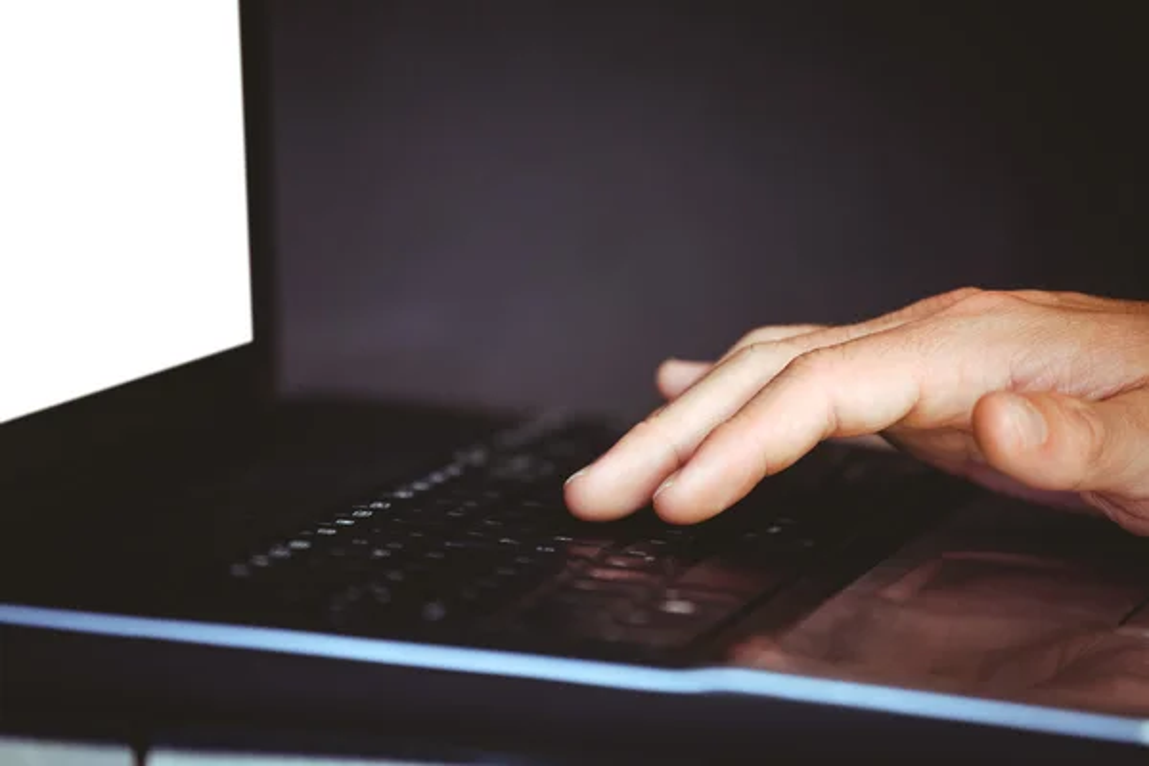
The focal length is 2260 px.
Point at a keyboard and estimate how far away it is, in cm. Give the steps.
Pixel: (546, 556)
Edges: (230, 579), (874, 521)
Apparent span = sqrt((874 - 230)^2 + (579 - 521)^2) = 647 px
True span ≈ 15.5 cm
Depth = focal length * true span / apparent span = 2260 * 15.5 / 647 = 54.1 cm
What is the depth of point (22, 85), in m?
0.59
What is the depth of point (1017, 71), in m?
0.79
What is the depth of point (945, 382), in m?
0.56
